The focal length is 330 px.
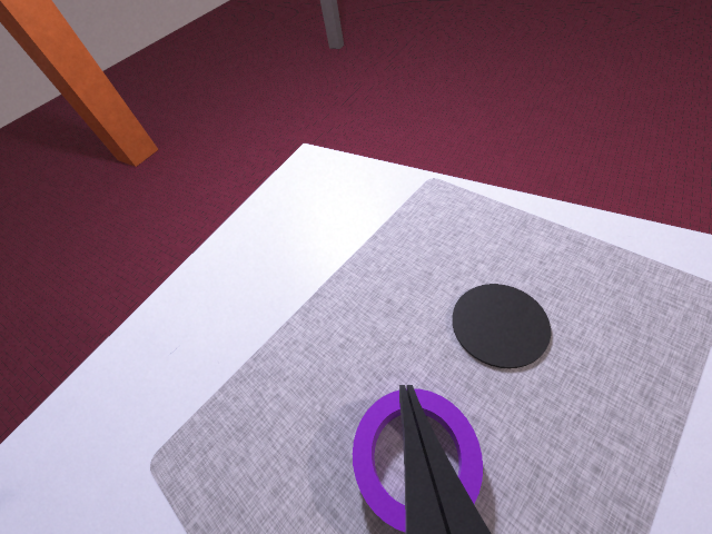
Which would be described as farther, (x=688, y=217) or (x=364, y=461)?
(x=688, y=217)

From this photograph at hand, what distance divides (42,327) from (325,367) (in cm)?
189.4

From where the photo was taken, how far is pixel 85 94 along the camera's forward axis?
1.949m

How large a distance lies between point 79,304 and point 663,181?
281.3 centimetres

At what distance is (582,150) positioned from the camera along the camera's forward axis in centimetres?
172.6

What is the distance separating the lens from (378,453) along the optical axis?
1.023ft

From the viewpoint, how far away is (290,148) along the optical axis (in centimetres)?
215.7

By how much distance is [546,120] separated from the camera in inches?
75.55

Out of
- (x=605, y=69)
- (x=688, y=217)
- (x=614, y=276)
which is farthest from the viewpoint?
(x=605, y=69)

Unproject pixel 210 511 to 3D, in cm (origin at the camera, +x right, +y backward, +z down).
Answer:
(-13.3, -30.5, 22.3)

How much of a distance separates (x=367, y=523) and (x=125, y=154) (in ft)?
8.798

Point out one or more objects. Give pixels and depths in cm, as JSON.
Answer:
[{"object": "coaster", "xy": [501, 326], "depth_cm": 36.2}]

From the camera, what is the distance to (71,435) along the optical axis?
36.8cm

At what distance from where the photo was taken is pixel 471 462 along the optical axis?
0.907 feet

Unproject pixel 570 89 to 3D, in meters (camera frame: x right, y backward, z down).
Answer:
(1.325, -2.066, -1.098)

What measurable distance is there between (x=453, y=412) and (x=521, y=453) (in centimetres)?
6.7

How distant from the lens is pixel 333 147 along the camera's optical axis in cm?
209.1

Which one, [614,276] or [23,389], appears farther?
[23,389]
